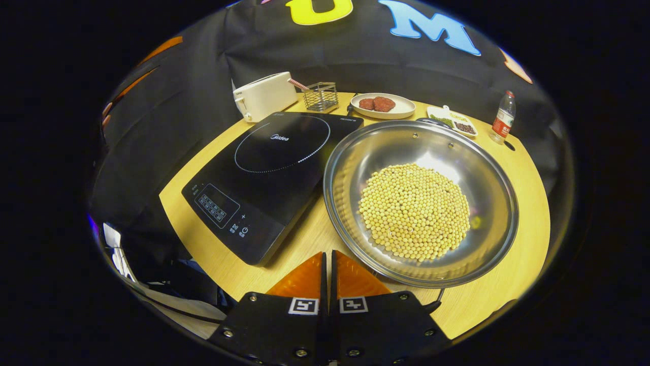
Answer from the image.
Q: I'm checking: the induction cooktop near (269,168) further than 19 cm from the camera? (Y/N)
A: Y
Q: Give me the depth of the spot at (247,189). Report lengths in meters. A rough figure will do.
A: Approximately 0.22 m
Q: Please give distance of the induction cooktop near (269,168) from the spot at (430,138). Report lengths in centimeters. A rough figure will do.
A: Approximately 28 cm
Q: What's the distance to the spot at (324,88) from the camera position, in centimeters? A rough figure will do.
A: Approximately 39 cm
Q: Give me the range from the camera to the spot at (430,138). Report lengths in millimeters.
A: Approximately 227 mm
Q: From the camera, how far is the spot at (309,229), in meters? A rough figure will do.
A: Approximately 0.22 m
